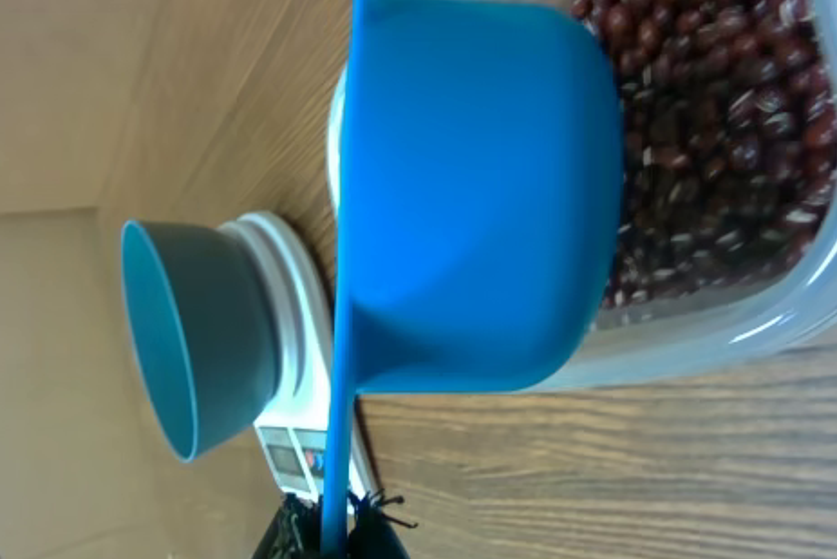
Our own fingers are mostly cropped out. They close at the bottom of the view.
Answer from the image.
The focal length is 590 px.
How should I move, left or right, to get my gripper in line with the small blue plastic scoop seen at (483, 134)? Right, no doubt.
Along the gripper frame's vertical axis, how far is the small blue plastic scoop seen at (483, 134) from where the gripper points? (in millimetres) You'd move 58 mm up.
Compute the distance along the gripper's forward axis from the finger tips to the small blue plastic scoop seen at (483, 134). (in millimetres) Approximately 33 mm.
